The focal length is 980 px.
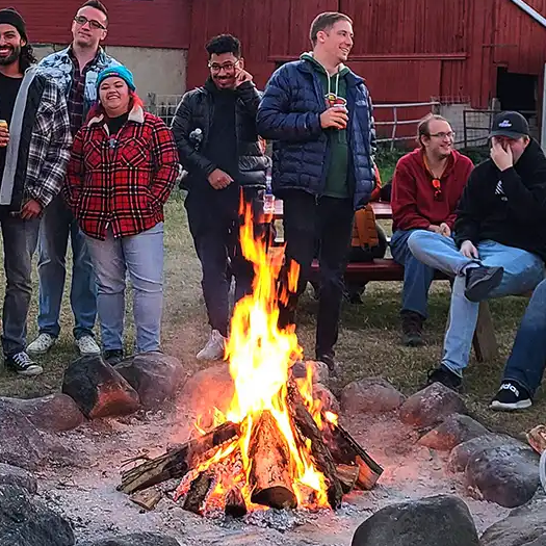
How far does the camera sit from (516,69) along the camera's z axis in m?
22.2

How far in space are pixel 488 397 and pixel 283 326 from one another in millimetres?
1501

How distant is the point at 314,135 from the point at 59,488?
2653mm

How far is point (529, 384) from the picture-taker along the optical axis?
5.57 m

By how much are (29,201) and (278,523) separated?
9.45 feet

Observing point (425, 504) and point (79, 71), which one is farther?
point (79, 71)

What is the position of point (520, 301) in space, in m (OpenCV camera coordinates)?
(2.18, 0.25, 8.61)

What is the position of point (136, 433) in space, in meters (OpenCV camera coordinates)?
(-0.71, 0.83, 5.06)

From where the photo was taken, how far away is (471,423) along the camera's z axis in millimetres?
4911

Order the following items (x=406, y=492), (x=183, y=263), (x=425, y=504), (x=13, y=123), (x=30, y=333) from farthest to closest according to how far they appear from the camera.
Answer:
(x=183, y=263)
(x=30, y=333)
(x=13, y=123)
(x=406, y=492)
(x=425, y=504)

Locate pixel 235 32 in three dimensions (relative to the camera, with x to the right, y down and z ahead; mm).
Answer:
(-1029, -6602, 26831)

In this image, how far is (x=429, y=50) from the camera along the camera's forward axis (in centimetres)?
2287

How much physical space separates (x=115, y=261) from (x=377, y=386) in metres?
1.82

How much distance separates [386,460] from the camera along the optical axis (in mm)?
4792

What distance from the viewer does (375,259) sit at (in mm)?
7974

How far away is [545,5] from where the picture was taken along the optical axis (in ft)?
74.2

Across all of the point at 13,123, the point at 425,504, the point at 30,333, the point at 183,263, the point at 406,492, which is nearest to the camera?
the point at 425,504

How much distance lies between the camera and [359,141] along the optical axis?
6.01 meters

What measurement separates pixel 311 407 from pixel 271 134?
6.09 feet

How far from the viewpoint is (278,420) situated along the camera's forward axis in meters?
4.34

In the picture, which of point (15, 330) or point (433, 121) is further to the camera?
point (433, 121)

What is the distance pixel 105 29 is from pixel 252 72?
20.5 metres

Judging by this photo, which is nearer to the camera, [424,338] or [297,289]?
[297,289]
